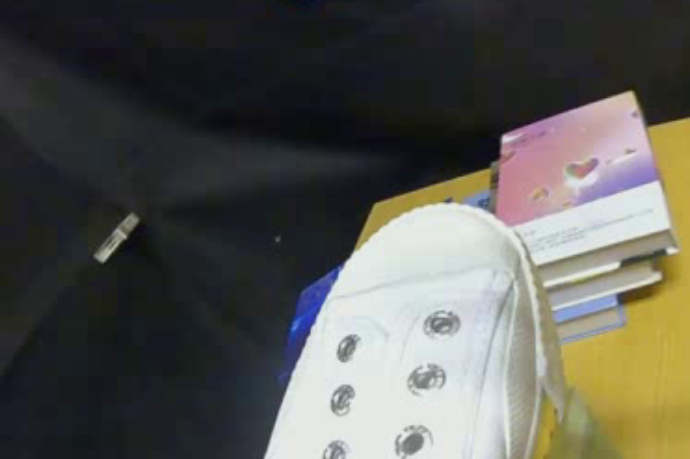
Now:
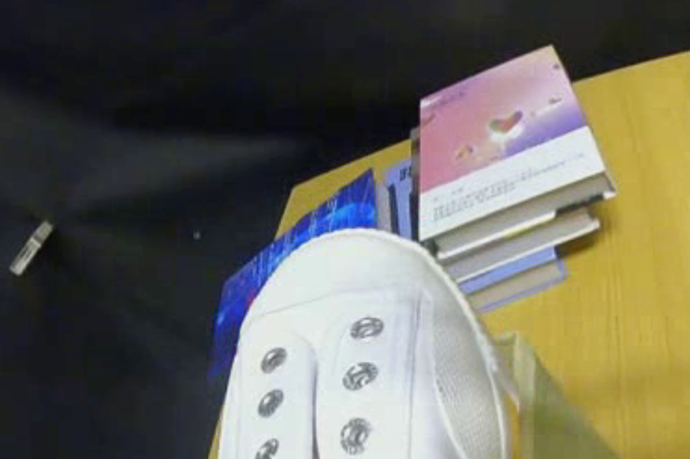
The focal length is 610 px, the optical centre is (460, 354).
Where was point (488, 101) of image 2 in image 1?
[566, 144]
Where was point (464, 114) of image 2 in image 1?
[542, 154]
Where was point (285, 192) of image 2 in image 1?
[365, 208]
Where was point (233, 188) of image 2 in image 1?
[317, 200]
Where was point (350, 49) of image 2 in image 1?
[439, 76]
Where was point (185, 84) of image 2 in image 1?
[276, 97]
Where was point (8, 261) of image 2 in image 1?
[93, 248]
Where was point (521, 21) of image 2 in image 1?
[604, 62]
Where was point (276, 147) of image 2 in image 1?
[361, 164]
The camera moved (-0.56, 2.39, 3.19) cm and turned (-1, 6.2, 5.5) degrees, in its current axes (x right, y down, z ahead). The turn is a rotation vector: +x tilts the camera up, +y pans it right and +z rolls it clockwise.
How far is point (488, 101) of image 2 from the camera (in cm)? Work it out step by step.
In image 1: (566, 144)
Lens distortion: too large to triangulate
Estimated depth: about 56.2 cm
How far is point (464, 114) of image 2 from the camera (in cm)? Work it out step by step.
In image 1: (542, 154)
Lens distortion: too large to triangulate
Estimated depth: about 56.8 cm
